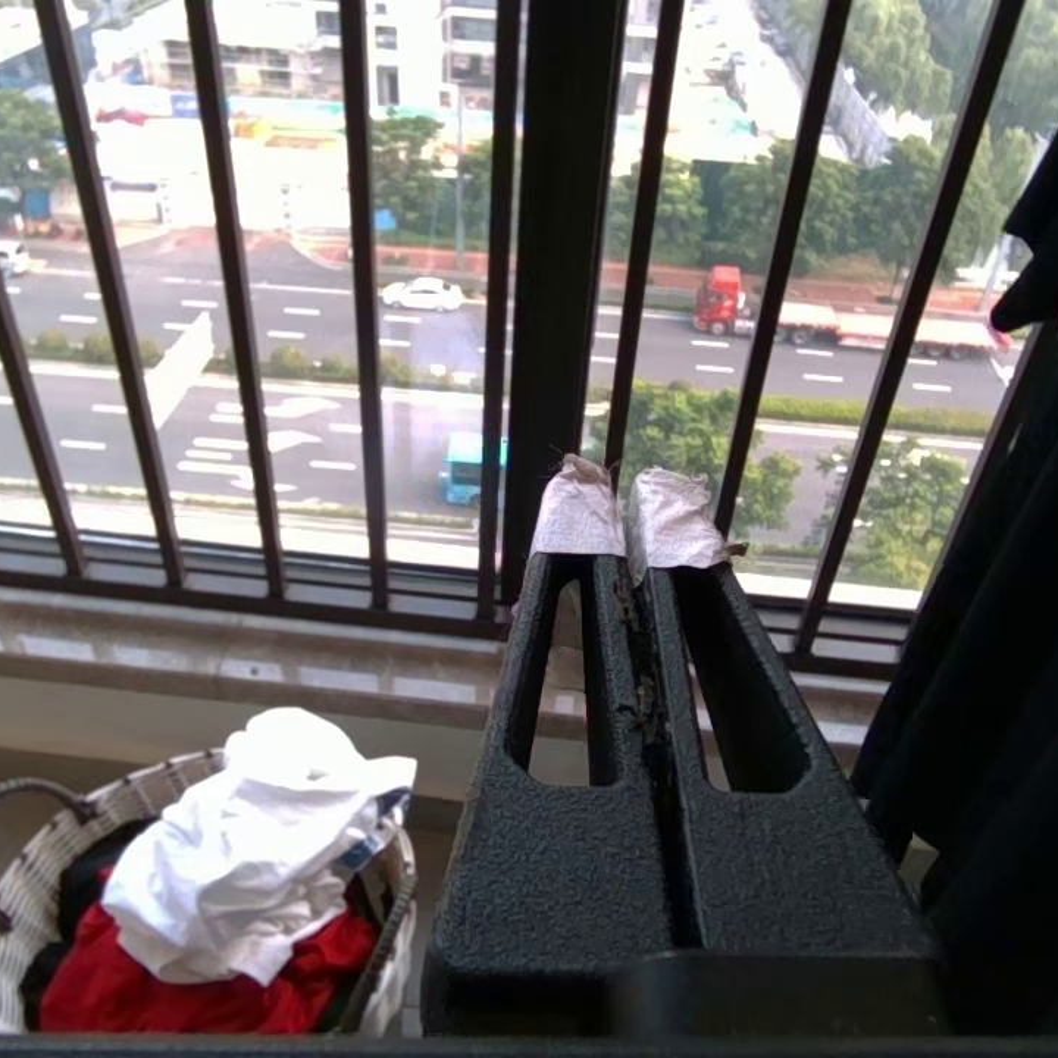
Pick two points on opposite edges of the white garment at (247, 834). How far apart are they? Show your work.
Real span ≈ 16.2 cm
Edges: (195, 785), (334, 916)
Span in pixels = √((334 - 195)² + (916 - 785)²) = 191 px
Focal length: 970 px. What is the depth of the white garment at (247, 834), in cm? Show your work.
Depth = focal length × real span / span in pixels = 970 × 16.2 / 191 = 82.3 cm
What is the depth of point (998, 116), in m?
0.741
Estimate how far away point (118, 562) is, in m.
1.216
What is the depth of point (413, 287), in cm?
93.8
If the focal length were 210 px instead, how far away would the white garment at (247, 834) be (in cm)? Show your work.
Depth = focal length × real span / span in pixels = 210 × 16.2 / 191 = 17.8 cm
